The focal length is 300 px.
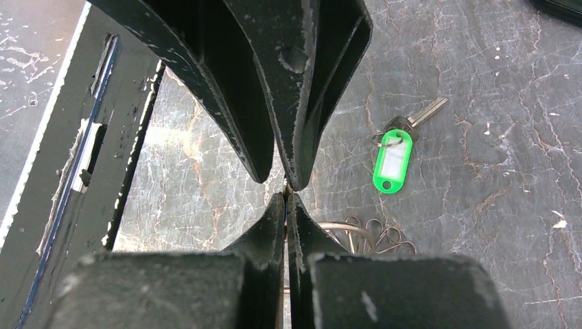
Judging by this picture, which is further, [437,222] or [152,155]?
[152,155]

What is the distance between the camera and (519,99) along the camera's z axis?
210 mm

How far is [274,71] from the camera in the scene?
3.30 inches

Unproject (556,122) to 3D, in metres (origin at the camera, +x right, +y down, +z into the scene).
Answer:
(0.183, -0.030, 0.201)

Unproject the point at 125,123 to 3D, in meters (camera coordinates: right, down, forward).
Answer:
(-0.161, -0.042, 0.290)

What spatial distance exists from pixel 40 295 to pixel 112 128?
0.163 m

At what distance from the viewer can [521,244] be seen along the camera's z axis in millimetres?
190

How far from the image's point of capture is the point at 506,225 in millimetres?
194

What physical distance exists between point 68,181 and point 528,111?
0.396 meters

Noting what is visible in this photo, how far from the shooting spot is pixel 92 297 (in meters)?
0.031

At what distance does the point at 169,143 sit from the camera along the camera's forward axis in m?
0.272

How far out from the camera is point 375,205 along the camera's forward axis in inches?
8.54

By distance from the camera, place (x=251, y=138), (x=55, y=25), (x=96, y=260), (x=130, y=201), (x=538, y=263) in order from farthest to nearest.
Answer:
(x=55, y=25), (x=130, y=201), (x=538, y=263), (x=251, y=138), (x=96, y=260)

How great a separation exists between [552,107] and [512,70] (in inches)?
1.45

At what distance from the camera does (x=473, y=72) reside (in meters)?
0.222

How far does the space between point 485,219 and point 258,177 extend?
160mm

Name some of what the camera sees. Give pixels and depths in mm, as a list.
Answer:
- keys (401,137): 217 mm

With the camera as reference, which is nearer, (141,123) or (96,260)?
(96,260)
